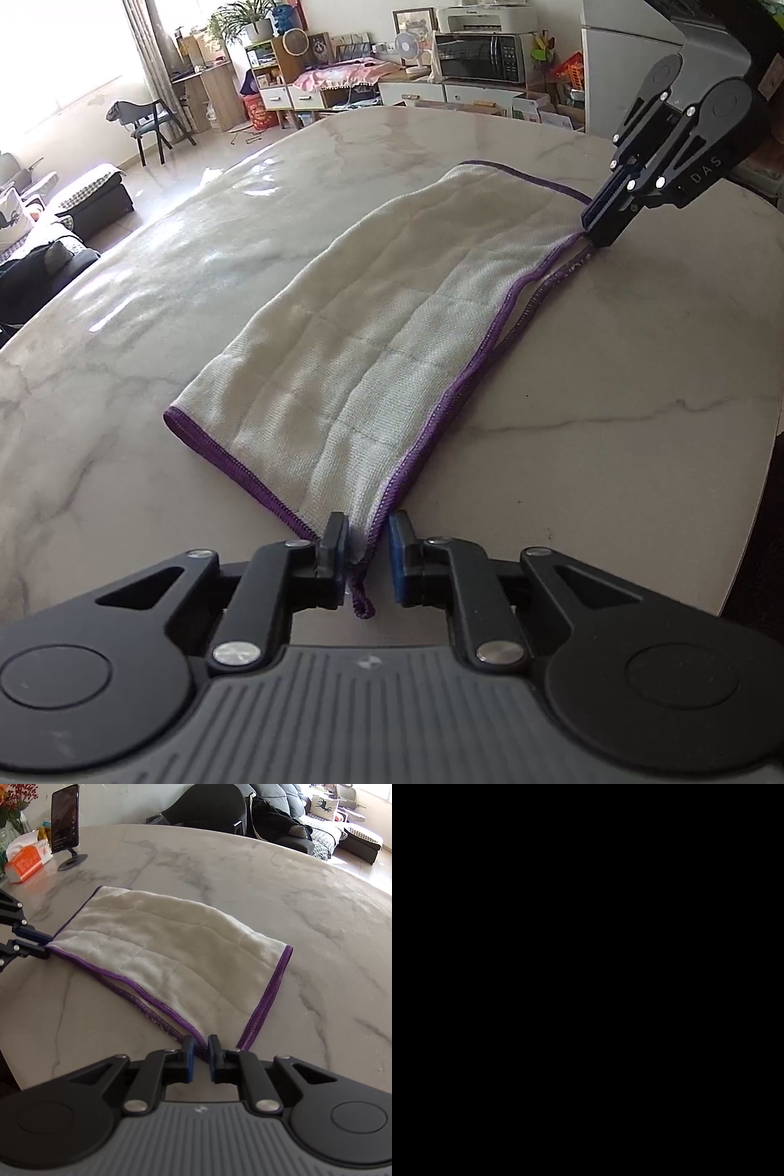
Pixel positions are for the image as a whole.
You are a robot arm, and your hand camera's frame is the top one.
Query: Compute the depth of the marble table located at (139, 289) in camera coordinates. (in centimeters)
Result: about 30.7 centimeters
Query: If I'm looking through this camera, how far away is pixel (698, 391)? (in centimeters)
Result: about 16.5 centimeters
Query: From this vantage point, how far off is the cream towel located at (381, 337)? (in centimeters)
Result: about 21.2 centimeters
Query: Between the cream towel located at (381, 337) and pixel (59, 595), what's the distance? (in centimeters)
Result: about 20.2 centimeters
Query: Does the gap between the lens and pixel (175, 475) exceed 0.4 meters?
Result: no
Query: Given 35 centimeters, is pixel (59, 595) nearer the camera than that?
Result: yes
